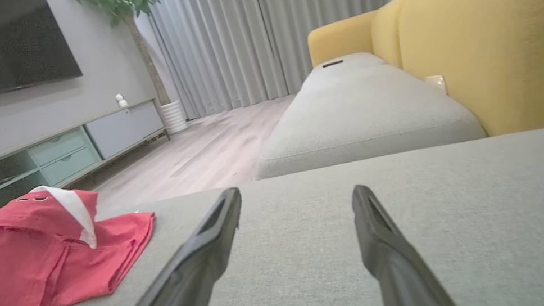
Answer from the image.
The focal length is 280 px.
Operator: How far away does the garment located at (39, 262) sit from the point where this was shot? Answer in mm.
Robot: 333 mm
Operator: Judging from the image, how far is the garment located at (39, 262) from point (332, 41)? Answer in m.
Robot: 2.853 m
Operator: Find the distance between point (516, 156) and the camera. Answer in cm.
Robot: 31.4 cm
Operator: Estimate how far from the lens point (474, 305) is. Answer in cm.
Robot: 16.9 cm
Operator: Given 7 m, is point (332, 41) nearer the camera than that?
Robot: yes
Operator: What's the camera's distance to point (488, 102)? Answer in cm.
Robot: 57.9 cm
